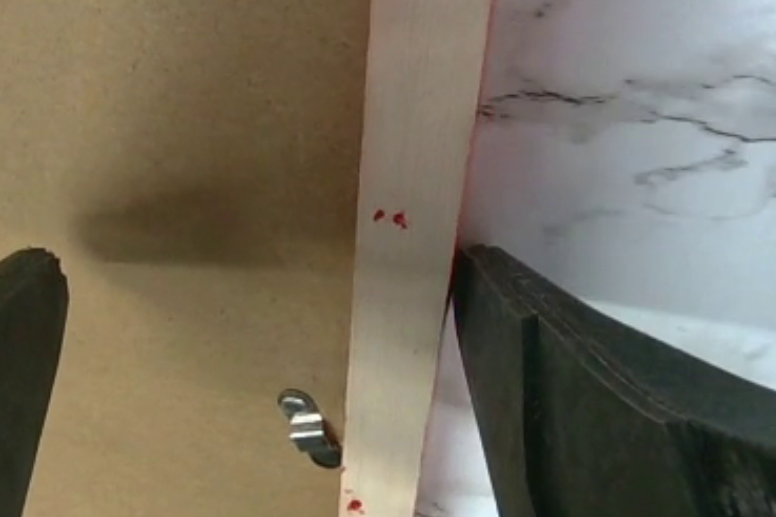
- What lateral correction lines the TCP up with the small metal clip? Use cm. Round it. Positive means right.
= 1
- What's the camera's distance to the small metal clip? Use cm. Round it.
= 18
